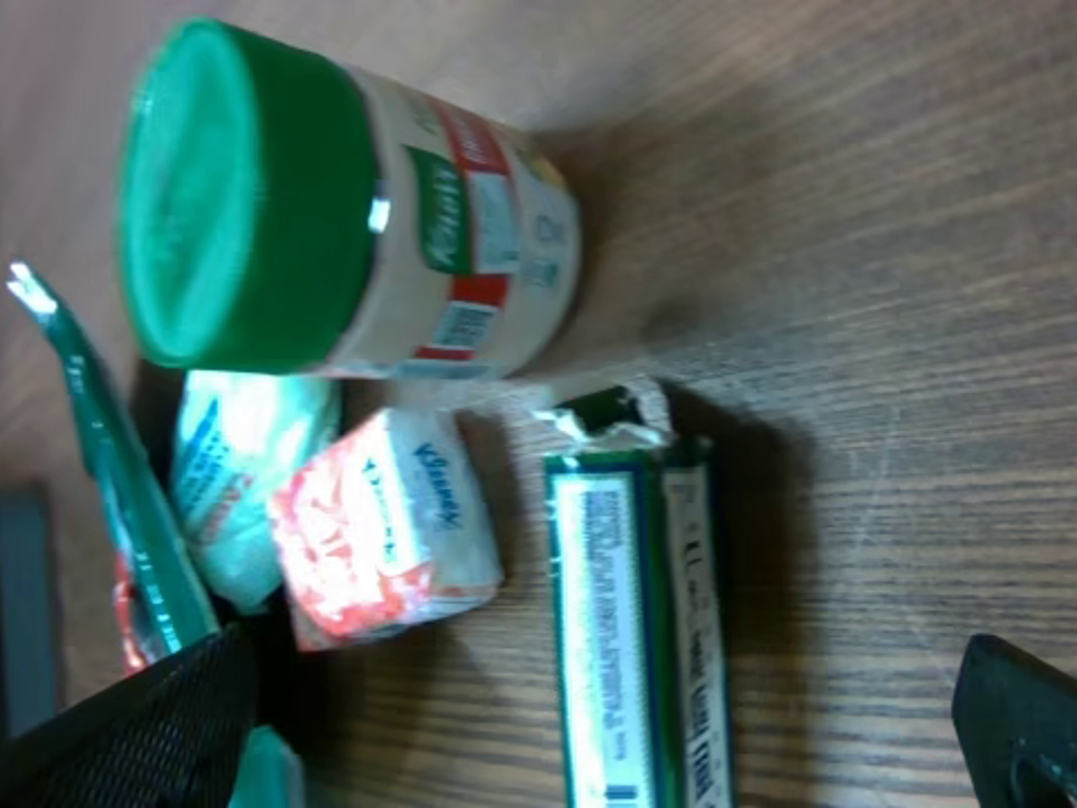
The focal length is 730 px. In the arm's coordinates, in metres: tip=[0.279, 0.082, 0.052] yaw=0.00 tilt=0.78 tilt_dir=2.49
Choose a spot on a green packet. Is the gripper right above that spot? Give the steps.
Green packet: at (629, 490)
Spot straight below the gripper: (809, 580)
Offset right in the picture ≈ -0.020 m
Offset up in the picture ≈ 0.019 m
Picture right, in the arm's axes = (cos(yaw), sin(yaw)) = (cos(0.00), sin(0.00)) = (1.000, 0.000)
Picture up, in the arm's axes = (-sin(yaw), cos(yaw)) = (0.000, 1.000)
Move = offset right × picture right + offset up × picture up = -0.020 × (1.000, 0.000) + 0.019 × (0.000, 1.000) = (-0.020, 0.019) m
Target = tip + move = (0.279, 0.082) + (-0.020, 0.019) = (0.259, 0.101) m
Distance to move = √((-0.020)² + 0.019²) = 0.028 m
Lined up (within 0.02 m)? 0.028 ≥ 0.02, so no
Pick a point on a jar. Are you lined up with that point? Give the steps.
Jar: at (351, 236)
Spot straight below the gripper: (809, 580)
Offset right in the picture ≈ -0.058 m
Offset up in the picture ≈ 0.065 m
Picture right, in the arm's axes = (cos(yaw), sin(yaw)) = (cos(0.00), sin(0.00)) = (1.000, 0.000)
Picture up, in the arm's axes = (-sin(yaw), cos(yaw)) = (0.000, 1.000)
Move = offset right × picture right + offset up × picture up = -0.058 × (1.000, 0.000) + 0.065 × (0.000, 1.000) = (-0.058, 0.065) m
Target = tip + move = (0.279, 0.082) + (-0.058, 0.065) = (0.221, 0.147) m
Distance to move = √((-0.058)² + 0.065²) = 0.087 m
Lined up (within 0.02 m)? 0.087 ≥ 0.02, so no
